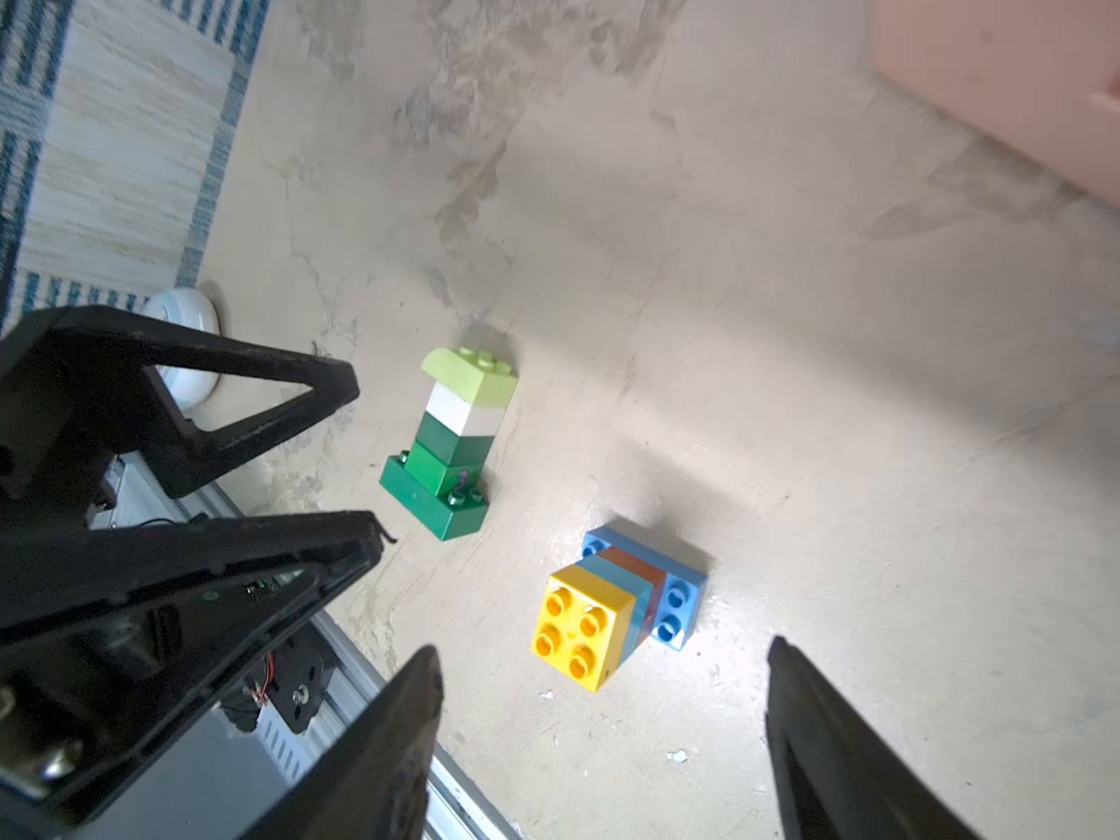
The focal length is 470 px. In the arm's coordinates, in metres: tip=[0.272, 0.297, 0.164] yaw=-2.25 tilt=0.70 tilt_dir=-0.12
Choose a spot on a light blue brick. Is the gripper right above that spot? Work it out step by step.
Light blue brick: pixel (685, 582)
Where the gripper would land: (734, 562)
Offset right in the picture ≈ -0.020 m
Offset up in the picture ≈ -0.007 m
Picture right, in the arm's axes = (cos(yaw), sin(yaw)) = (cos(-2.25), sin(-2.25)) = (-0.628, -0.778)
Picture up, in the arm's axes = (-sin(yaw), cos(yaw)) = (0.778, -0.628)
Move = offset right × picture right + offset up × picture up = -0.020 × (-0.628, -0.778) + (-0.007) × (0.778, -0.628) = (0.007, 0.020) m
Goal = tip + move = (0.272, 0.297) + (0.007, 0.020) = (0.279, 0.317) m
Length of the move = √(0.007² + 0.020²) = 0.021 m
Lined up (within 0.02 m)? 0.021 ≥ 0.02, so no
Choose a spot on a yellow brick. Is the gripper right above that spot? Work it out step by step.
Yellow brick: pixel (587, 607)
Where the gripper would land: (734, 562)
Offset right in the picture ≈ -0.044 m
Offset up in the picture ≈ -0.008 m
Picture right, in the arm's axes = (cos(yaw), sin(yaw)) = (cos(-2.25), sin(-2.25)) = (-0.628, -0.778)
Picture up, in the arm's axes = (-sin(yaw), cos(yaw)) = (0.778, -0.628)
Move = offset right × picture right + offset up × picture up = -0.044 × (-0.628, -0.778) + (-0.008) × (0.778, -0.628) = (0.021, 0.039) m
Goal = tip + move = (0.272, 0.297) + (0.021, 0.039) = (0.293, 0.336) m
Length of the move = √(0.021² + 0.039²) = 0.044 m
Lined up (within 0.02 m)? 0.044 ≥ 0.02, so no
